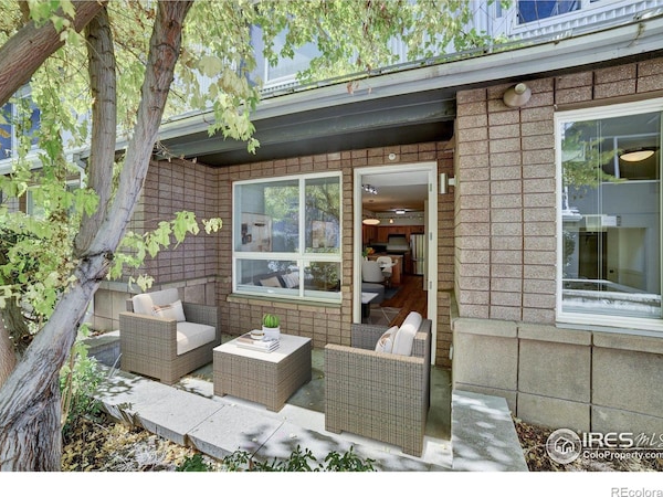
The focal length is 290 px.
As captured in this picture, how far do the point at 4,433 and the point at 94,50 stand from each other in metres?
1.84

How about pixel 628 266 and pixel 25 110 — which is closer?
pixel 25 110

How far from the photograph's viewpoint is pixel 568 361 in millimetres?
2223

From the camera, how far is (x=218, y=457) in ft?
6.21

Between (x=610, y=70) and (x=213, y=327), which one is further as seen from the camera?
(x=213, y=327)

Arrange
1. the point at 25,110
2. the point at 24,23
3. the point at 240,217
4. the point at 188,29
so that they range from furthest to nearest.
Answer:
1. the point at 240,217
2. the point at 188,29
3. the point at 25,110
4. the point at 24,23

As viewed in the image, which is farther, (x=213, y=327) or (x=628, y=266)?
(x=213, y=327)

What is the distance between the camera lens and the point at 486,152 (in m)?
2.39

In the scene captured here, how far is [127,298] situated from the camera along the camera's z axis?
4.21m

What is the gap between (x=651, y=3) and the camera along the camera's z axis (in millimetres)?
3039

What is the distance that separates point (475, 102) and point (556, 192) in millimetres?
960

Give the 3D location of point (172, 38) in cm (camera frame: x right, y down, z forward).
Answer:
(-75, -99, 136)

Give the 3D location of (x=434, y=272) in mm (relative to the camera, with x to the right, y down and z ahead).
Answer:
(1337, 309, 3788)

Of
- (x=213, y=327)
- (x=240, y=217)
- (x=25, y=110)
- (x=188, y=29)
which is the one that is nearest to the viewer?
(x=25, y=110)

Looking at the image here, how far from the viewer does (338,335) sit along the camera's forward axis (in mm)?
4220

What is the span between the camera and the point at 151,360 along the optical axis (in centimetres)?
321

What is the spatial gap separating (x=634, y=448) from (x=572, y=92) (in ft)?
8.58

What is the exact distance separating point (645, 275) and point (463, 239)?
4.35 feet

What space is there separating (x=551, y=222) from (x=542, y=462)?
1.69 metres

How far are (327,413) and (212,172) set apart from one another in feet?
14.2

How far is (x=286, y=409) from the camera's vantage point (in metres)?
2.75

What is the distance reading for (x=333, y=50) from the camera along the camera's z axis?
2.92 m

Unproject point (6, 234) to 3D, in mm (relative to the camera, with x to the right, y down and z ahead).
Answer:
(-2347, -99, 2070)
